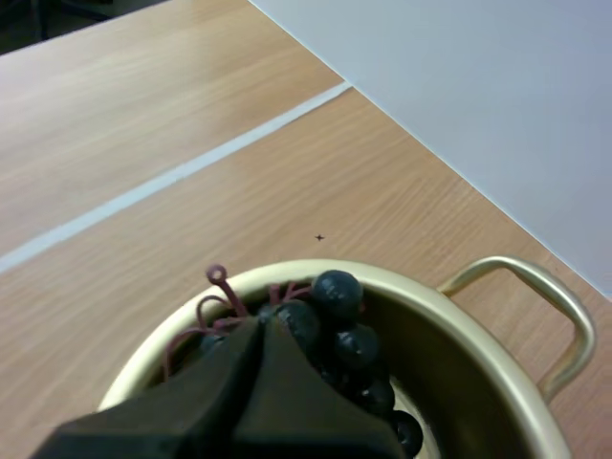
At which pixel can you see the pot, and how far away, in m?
(458,363), 0.144 m

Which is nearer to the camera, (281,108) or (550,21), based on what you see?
(550,21)

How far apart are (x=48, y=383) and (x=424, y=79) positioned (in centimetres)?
29.4

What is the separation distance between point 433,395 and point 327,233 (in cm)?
11.6

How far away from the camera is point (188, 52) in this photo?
34.2 centimetres

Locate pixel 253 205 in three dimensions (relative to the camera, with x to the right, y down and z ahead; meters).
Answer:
(-0.038, -0.020, 0.257)

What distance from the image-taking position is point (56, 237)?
24.1cm

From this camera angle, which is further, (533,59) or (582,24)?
(533,59)

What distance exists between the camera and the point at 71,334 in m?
0.210

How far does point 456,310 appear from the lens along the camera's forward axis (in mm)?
145

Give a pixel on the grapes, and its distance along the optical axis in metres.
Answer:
(335, 324), 0.131 metres

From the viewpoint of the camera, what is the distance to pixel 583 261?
0.230 m

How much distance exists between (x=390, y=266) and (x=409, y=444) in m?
0.113

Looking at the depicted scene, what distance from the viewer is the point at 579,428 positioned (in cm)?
19.0

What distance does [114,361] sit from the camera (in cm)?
20.3

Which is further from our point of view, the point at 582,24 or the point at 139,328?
the point at 139,328

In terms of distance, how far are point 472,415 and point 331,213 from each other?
5.76 inches

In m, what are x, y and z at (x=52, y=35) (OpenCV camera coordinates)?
(-0.981, -0.757, 1.406)

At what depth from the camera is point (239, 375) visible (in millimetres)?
77
